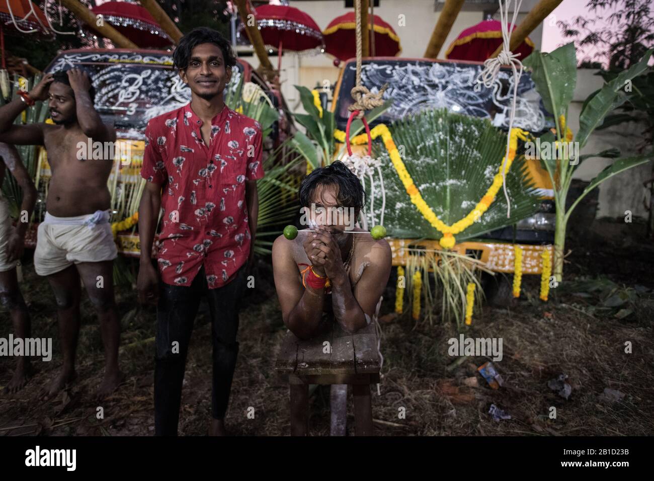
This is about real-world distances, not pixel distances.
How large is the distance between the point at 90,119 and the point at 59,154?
39 cm

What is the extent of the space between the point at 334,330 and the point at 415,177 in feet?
5.56

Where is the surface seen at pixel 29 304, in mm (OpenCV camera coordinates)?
(-2718, 587, 3459)

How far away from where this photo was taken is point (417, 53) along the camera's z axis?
11.3 metres

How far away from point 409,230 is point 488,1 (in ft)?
34.4

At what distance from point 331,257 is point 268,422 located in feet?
4.63

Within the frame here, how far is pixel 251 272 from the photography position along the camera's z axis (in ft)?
10.7

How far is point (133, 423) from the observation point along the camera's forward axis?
7.05ft

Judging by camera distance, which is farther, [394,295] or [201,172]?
[394,295]

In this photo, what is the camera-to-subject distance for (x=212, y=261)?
1.78m

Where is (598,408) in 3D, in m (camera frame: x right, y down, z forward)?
(1.59, 0.98, 2.21)

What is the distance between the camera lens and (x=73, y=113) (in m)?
2.19

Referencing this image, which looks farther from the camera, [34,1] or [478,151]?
[34,1]

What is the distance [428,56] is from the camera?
13.8ft

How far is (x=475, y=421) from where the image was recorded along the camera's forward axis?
7.06ft

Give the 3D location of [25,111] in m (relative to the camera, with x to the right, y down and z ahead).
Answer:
(-2.48, -1.06, 3.11)

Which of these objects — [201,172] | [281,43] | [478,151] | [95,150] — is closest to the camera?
[201,172]

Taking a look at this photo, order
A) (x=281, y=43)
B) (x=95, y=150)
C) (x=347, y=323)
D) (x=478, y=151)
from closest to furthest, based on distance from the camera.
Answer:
1. (x=347, y=323)
2. (x=95, y=150)
3. (x=478, y=151)
4. (x=281, y=43)

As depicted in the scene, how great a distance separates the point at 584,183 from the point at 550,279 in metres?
4.15

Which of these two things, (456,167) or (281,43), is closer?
(456,167)

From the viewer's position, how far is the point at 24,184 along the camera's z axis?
2320 mm

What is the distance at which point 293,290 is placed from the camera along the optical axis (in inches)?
58.3

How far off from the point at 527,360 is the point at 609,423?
60cm
